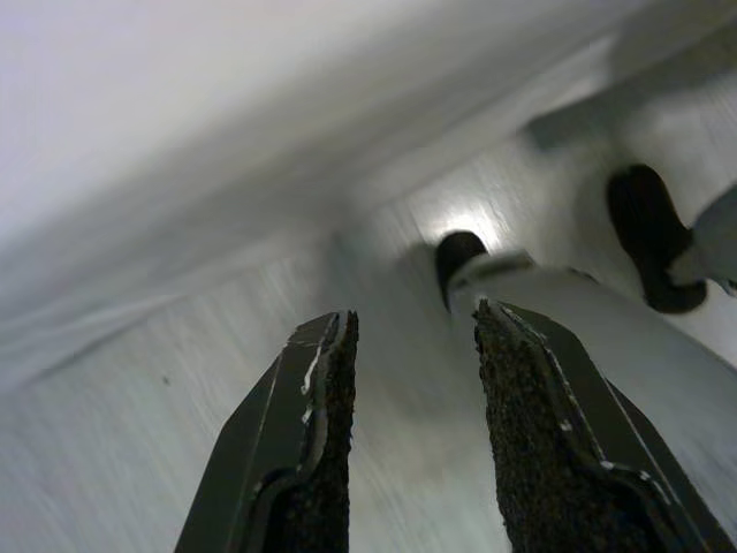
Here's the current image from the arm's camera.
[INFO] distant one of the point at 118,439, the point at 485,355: The point at 118,439
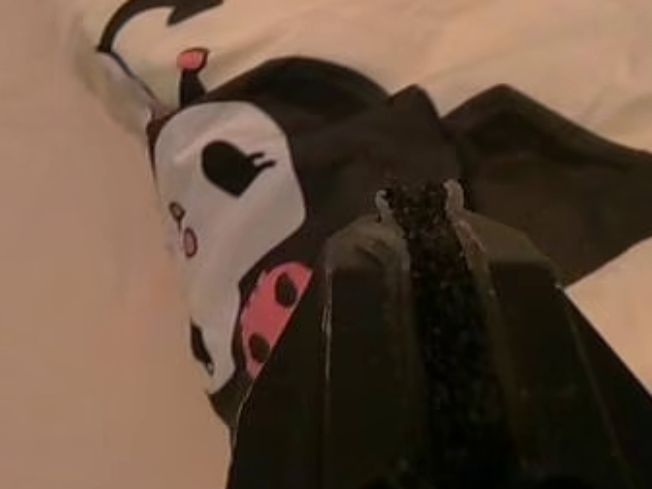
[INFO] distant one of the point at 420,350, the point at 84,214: The point at 84,214
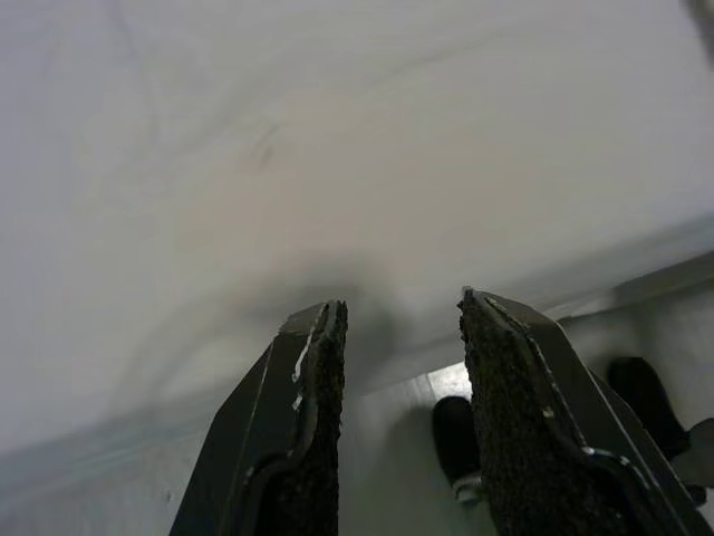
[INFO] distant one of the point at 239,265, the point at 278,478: The point at 239,265
